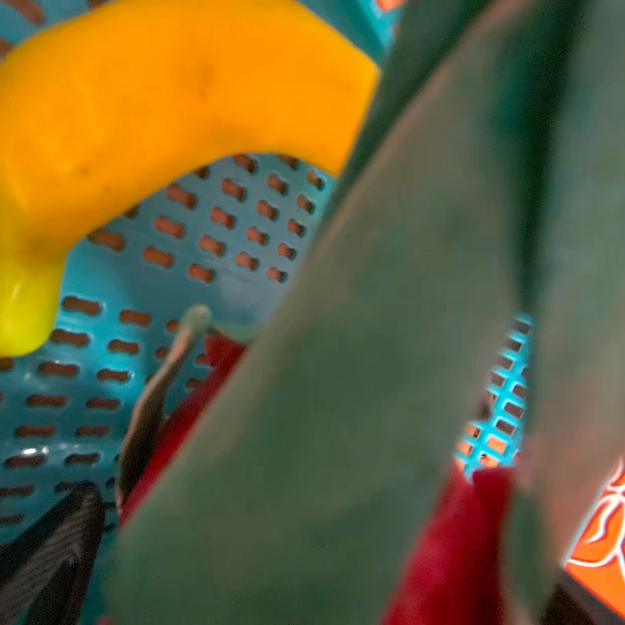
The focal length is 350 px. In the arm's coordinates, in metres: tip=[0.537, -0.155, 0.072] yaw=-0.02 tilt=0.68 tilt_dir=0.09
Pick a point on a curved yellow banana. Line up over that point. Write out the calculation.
Curved yellow banana: at (154, 87)
Where the gripper would land: (186, 409)
Error right in the image ≈ -0.009 m
Error up in the image ≈ 0.093 m
Image right, in the arm's axes = (cos(yaw), sin(yaw)) = (cos(-0.02), sin(-0.02)) = (1.000, -0.020)
Image up, in the arm's axes = (-sin(yaw), cos(yaw)) = (0.020, 1.000)
Move = error right × image right + error up × image up = -0.009 × (1.000, -0.020) + 0.093 × (0.020, 1.000) = (-0.007, 0.093) m
Goal = tip + move = (0.537, -0.155) + (-0.007, 0.093) = (0.530, -0.062) m
Length of the move = √((-0.007)² + 0.093²) = 0.093 m
Already lined up (within 0.02 m)? 0.093 ≥ 0.02, so no
